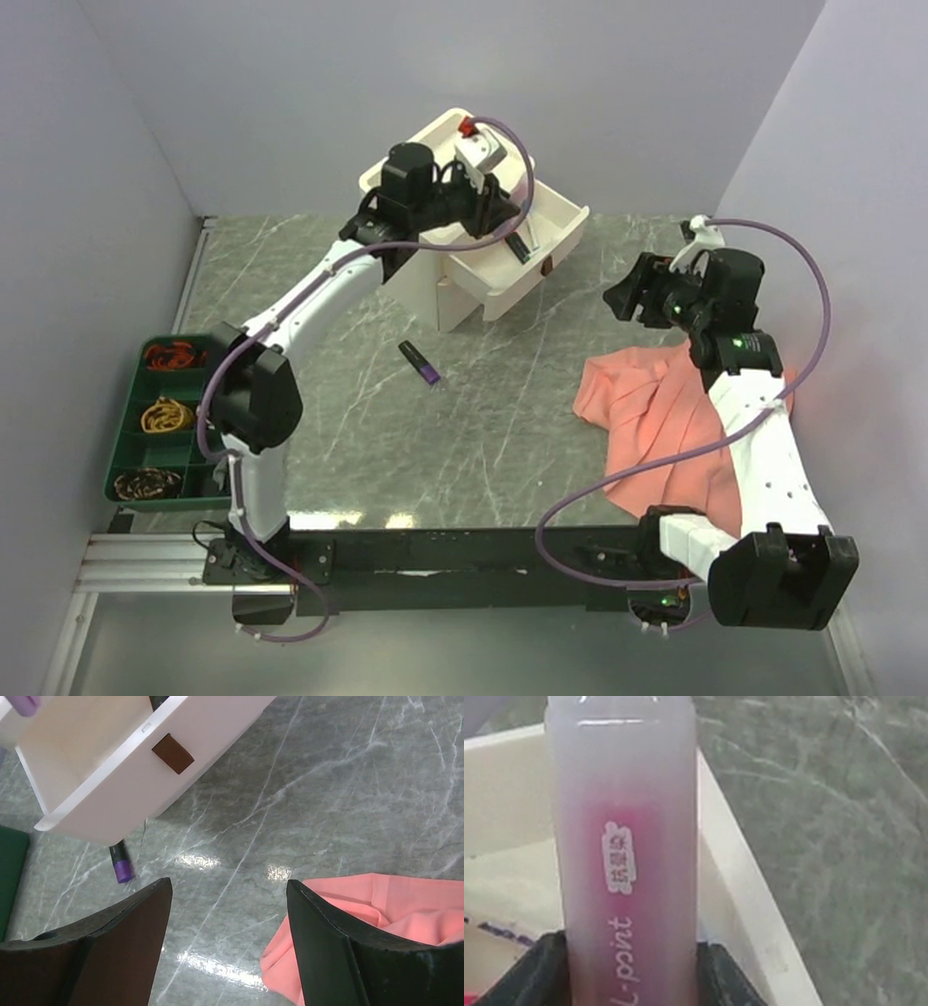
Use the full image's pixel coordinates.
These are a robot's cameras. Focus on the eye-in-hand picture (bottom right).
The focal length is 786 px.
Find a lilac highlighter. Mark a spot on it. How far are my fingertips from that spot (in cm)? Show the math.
Where the fingertips would meet: pixel (638, 958), depth ≈ 14.9 cm
Lilac highlighter: pixel (623, 870), depth ≈ 12.8 cm
Ahead = object depth − fingertip depth = 12.8 − 14.9 = -2.1 cm
Right of the fingertips ≈ -0.2 cm
Down from the fingertips ≈ -1.7 cm
Straight-line distance = √(ahead² + right² + down²) = √((-2.1)² + (-0.2)² + (-1.7)²) = 2.7 cm
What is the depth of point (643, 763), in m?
0.12
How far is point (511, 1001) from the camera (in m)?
0.11
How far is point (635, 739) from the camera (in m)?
0.12
